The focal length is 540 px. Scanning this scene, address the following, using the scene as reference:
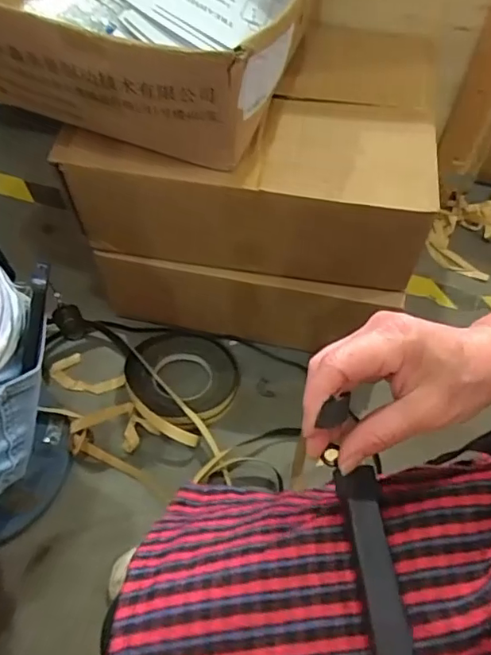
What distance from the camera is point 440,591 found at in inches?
11.45

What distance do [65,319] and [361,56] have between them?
56.3 cm

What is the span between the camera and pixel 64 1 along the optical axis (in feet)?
1.94

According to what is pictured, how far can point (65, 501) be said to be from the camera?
0.75 metres

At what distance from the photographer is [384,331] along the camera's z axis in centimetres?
27.9

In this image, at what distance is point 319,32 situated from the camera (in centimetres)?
76.7

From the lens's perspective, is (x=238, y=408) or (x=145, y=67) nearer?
(x=145, y=67)

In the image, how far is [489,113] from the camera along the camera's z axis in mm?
855

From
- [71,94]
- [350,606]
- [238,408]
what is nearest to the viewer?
[350,606]

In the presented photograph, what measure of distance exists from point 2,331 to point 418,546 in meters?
0.30

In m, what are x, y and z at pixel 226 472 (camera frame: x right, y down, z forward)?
(-0.024, 0.195, 0.763)

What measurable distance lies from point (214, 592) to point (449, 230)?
0.87 m

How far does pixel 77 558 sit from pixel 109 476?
0.10 metres

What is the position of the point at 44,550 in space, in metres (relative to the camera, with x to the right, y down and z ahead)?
(-0.253, 0.277, 0.720)

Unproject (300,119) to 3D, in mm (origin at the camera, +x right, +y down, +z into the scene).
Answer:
(71, -268, 667)

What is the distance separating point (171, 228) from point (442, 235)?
21.89 inches

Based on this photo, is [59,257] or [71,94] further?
[59,257]

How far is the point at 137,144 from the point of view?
61.8cm

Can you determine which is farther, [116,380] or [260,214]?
[116,380]

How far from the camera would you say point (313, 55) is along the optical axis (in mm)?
708

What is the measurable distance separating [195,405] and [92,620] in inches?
11.12

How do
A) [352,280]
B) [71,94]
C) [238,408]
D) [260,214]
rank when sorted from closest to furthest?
[71,94], [260,214], [352,280], [238,408]

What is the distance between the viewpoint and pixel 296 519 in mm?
327
